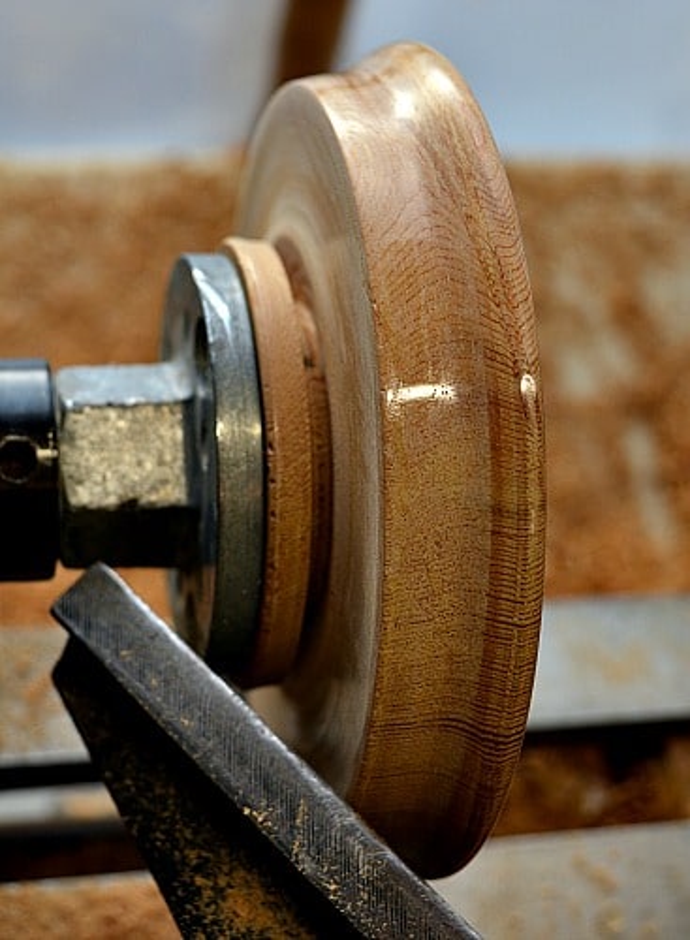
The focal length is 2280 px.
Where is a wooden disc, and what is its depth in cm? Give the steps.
Pixel: (410, 446)
Opposite edges: (382, 51), (439, 875)
Apparent span = √((439 − 382)² + (875 − 51)²) = 826 px
Actual span ≈ 14.2 cm
Depth = focal length × actual span / apparent span = 2280 × 14.2 / 826 = 39.2 cm
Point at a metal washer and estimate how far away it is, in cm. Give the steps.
Pixel: (219, 457)
Opposite edges: (211, 254), (230, 675)
Apparent span = √((230 − 211)² + (675 − 254)²) = 421 px
Actual span ≈ 8.1 cm
Depth = focal length × actual span / apparent span = 2280 × 8.1 / 421 = 43.9 cm
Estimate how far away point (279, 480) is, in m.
0.424
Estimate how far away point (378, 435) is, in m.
0.387
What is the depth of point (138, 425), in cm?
44.6
